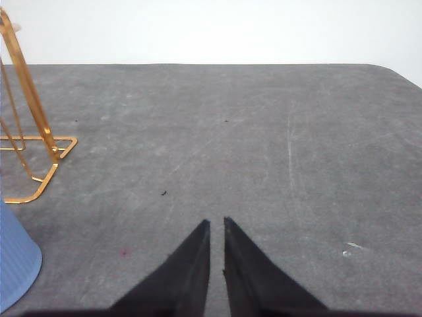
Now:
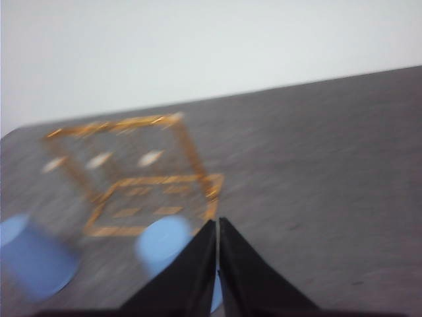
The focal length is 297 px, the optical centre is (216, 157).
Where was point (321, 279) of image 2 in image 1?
hidden
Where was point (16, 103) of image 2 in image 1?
out of view
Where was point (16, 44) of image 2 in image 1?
out of view
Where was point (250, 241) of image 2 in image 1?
[101, 208]
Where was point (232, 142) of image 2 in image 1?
[104, 106]
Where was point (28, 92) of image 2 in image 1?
out of view
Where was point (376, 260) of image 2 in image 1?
[258, 226]
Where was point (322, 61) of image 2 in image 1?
[216, 45]
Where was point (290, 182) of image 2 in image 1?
[168, 147]
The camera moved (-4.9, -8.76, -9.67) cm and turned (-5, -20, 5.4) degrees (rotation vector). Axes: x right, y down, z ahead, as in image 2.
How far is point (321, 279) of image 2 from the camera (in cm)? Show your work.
In image 1: hidden, so can't triangulate
Depth ≈ 35.0 cm
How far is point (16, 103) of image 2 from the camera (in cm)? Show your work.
In image 1: out of view, so can't triangulate
Depth ≈ 98.9 cm
